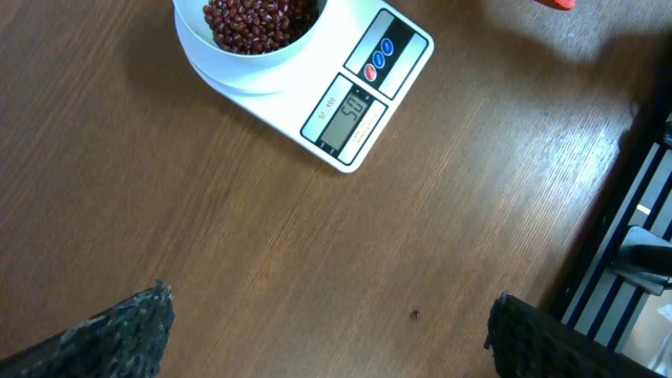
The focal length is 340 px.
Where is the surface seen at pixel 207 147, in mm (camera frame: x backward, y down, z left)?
(-328, -41, 125)

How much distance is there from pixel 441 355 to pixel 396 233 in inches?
4.80

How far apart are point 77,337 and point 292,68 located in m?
0.27

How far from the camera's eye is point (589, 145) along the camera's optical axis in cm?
33.1

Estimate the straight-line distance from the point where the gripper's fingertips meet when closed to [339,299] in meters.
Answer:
0.24

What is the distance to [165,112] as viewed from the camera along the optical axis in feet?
1.08

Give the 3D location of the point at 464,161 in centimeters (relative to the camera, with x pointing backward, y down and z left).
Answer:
(-32.9, -2.8, -12.4)

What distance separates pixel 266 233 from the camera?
0.32 m

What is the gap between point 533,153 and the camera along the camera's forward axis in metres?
0.33

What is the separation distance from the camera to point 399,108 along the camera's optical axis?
33.2 centimetres

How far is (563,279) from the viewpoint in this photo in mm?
325

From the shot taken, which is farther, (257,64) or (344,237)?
(344,237)

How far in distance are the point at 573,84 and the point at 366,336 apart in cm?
31.9

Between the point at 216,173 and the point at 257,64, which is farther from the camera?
the point at 216,173

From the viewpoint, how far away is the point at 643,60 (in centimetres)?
33.6

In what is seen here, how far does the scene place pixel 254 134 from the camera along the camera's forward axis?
32.9 centimetres

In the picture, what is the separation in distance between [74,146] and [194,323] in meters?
0.21

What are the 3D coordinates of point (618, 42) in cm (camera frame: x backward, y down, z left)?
(-33.7, -14.7, -28.2)

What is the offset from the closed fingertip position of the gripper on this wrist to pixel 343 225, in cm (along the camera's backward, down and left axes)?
(-23.0, 0.0, -0.8)

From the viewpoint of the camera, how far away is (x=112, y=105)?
33.0 cm

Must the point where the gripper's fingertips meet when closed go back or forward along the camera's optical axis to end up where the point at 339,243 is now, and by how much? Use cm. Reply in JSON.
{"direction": "forward", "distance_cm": 22.9}

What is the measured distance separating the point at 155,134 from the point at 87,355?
1.005 ft

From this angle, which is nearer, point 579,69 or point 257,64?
point 257,64

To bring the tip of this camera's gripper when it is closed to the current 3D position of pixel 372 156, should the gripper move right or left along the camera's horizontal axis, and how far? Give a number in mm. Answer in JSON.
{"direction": "right", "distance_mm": 35}

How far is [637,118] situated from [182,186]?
17.75 inches
